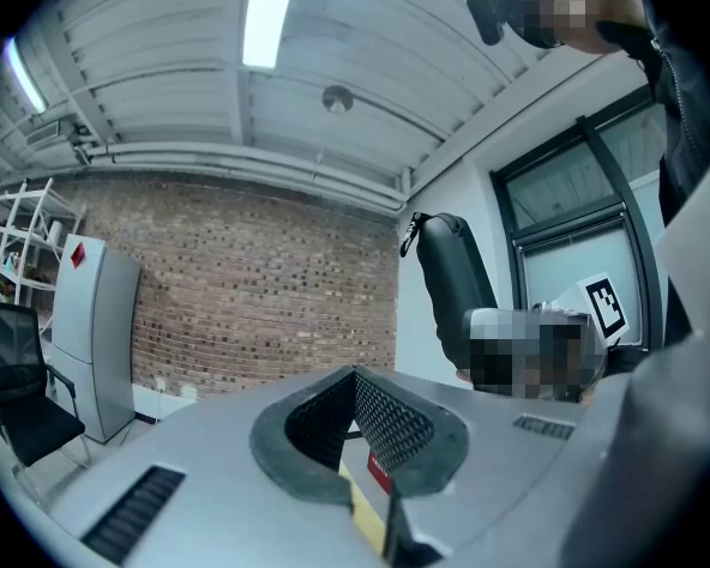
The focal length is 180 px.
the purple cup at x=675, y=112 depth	No purple cup in view
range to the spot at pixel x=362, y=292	1.89 meters
